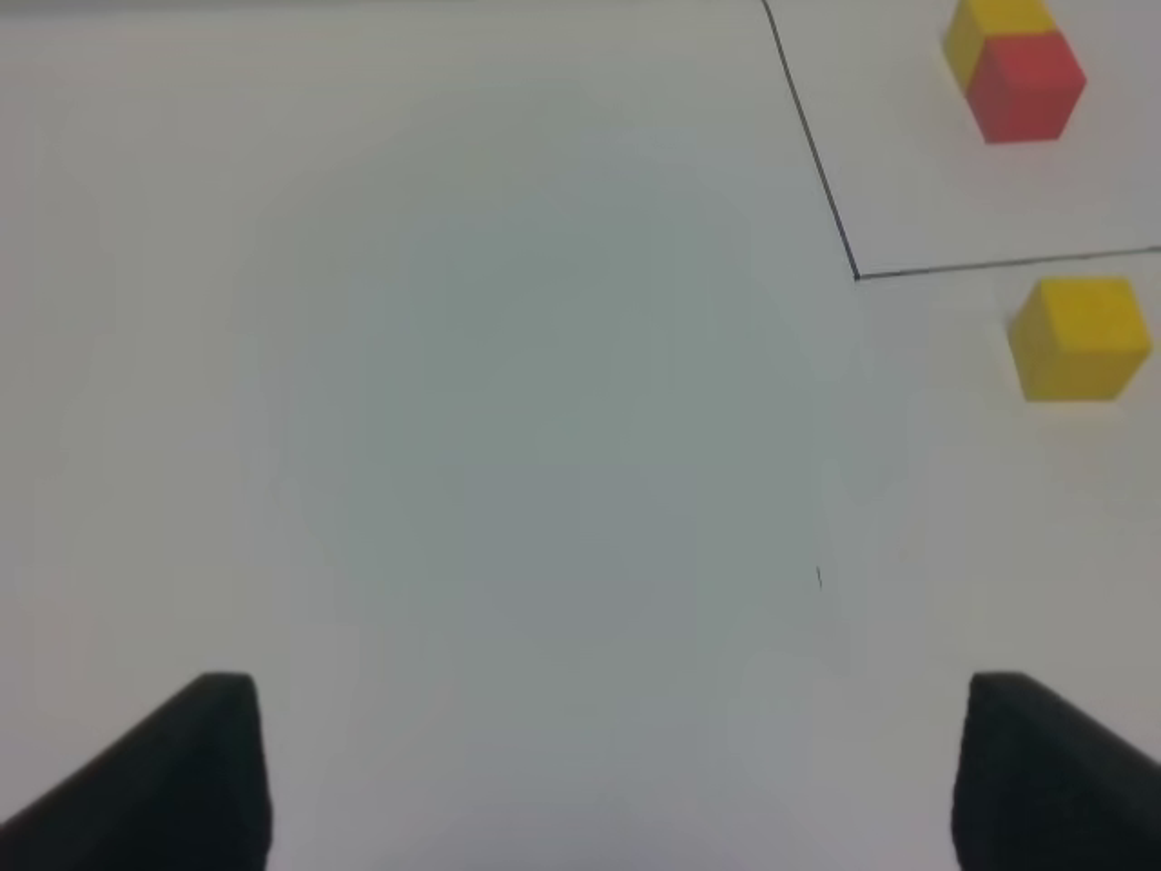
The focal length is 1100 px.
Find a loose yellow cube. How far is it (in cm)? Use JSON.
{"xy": [1082, 334], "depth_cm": 39.1}
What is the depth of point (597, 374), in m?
0.422
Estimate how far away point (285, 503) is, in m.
0.388
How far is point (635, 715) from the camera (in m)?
0.338
